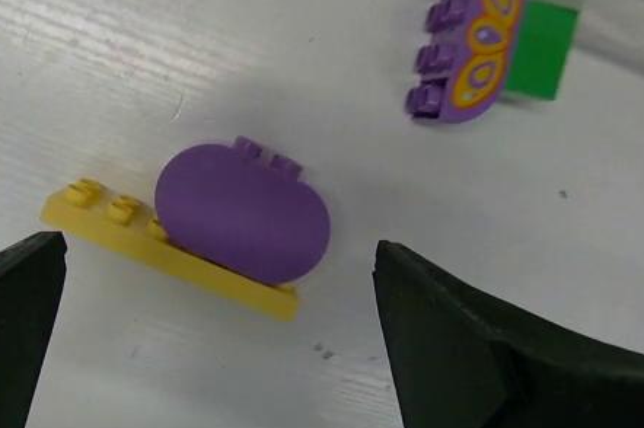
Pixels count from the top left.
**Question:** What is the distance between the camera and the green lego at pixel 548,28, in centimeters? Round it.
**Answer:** 19

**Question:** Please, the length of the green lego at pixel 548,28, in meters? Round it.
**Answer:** 0.03

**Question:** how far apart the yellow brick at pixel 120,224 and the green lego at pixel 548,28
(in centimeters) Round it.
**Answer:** 16

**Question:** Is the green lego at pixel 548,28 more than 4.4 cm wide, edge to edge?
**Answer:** No.

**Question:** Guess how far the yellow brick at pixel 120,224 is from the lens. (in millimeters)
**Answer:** 199

